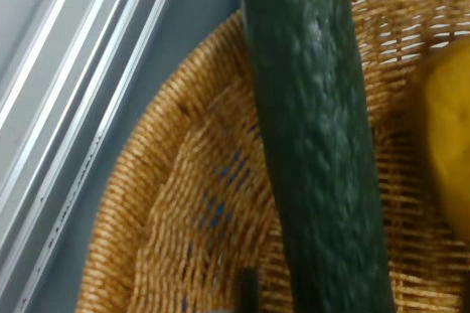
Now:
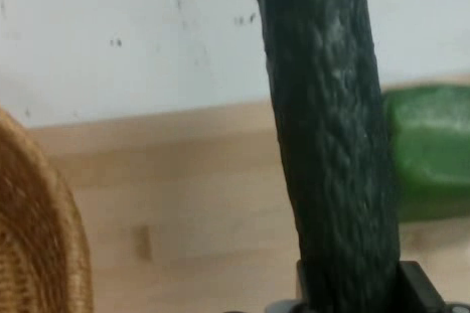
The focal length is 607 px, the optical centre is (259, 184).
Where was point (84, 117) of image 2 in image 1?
out of view
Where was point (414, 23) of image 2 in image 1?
out of view
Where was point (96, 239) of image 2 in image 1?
out of view
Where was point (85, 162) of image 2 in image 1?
out of view
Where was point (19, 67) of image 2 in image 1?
out of view
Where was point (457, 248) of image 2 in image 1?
out of view
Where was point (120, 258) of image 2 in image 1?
out of view
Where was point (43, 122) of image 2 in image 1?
out of view
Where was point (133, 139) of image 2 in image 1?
out of view
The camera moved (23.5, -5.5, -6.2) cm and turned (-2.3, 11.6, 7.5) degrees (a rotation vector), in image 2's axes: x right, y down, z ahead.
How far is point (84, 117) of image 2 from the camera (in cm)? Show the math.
Same point in image 1: out of view, so can't triangulate
Estimated depth ≈ 36.7 cm
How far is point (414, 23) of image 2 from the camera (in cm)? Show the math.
Same point in image 1: out of view, so can't triangulate
Estimated depth ≈ 37.9 cm
